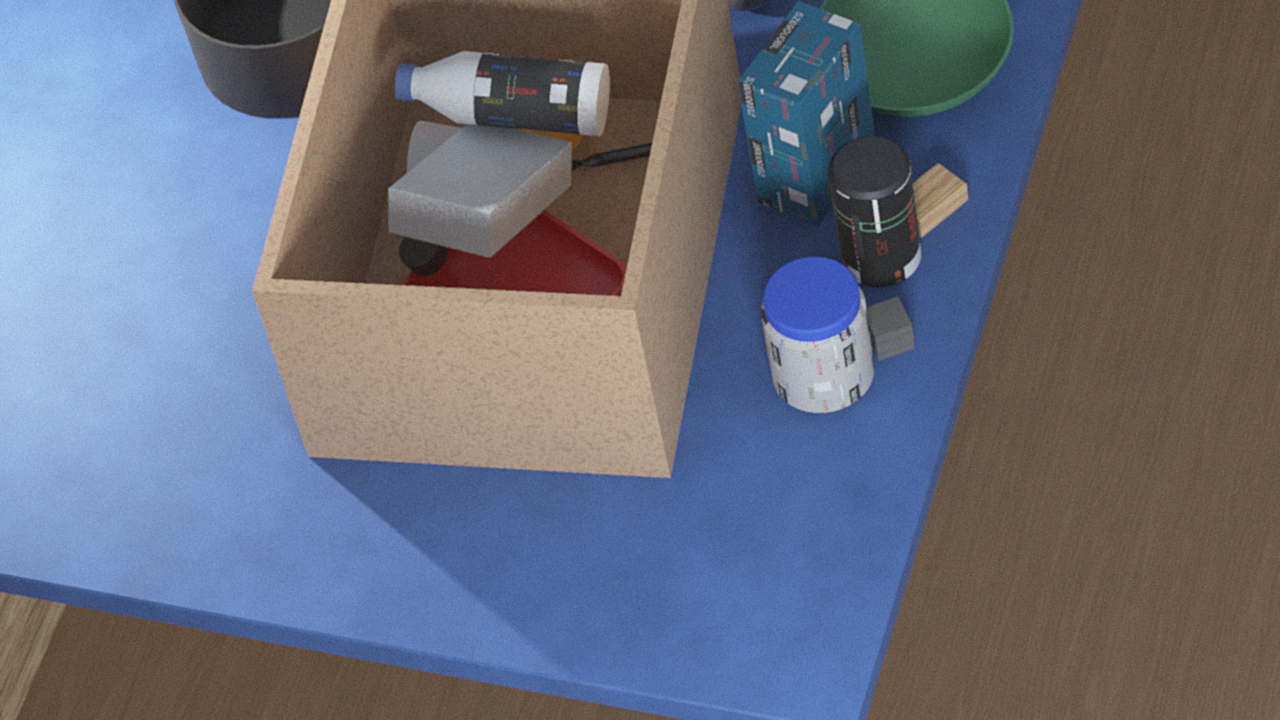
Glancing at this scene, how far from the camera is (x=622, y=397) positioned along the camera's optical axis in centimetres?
310.1

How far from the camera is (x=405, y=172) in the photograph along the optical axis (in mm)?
3404

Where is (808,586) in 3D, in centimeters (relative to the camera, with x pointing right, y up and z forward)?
(13.1, -17.6, 310.2)

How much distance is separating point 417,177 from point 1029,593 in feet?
3.45

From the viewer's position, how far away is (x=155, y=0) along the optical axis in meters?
3.57

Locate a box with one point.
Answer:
[480,188]

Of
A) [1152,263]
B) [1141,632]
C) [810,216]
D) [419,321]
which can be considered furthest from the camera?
[1152,263]

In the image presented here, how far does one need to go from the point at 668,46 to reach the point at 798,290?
317 mm

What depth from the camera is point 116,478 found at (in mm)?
3253

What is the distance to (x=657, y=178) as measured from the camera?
3.08m

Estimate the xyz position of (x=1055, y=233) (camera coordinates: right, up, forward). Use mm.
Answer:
(444, 135, 4266)

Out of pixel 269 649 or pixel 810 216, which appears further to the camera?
pixel 269 649

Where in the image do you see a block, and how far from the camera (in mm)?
[889,328], 3203 mm

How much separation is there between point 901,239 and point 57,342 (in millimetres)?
715

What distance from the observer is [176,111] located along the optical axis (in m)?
3.49

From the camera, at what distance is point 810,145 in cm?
323.9

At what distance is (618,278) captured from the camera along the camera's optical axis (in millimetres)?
3271

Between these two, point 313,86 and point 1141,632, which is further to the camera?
point 1141,632

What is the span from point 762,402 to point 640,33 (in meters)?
0.35
